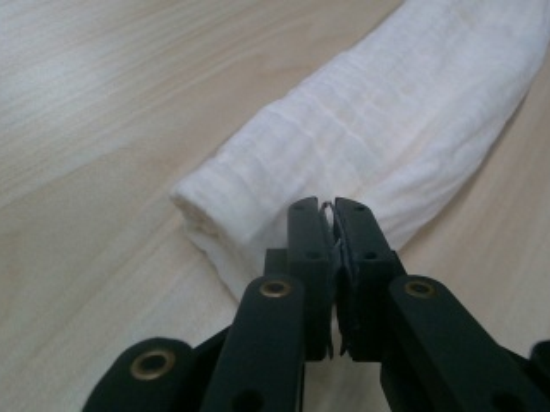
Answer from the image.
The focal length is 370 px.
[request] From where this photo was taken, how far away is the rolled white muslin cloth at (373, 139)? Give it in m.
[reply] approx. 0.138 m
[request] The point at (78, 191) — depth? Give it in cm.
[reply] approx. 12.6 cm
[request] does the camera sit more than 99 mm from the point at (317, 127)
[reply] yep
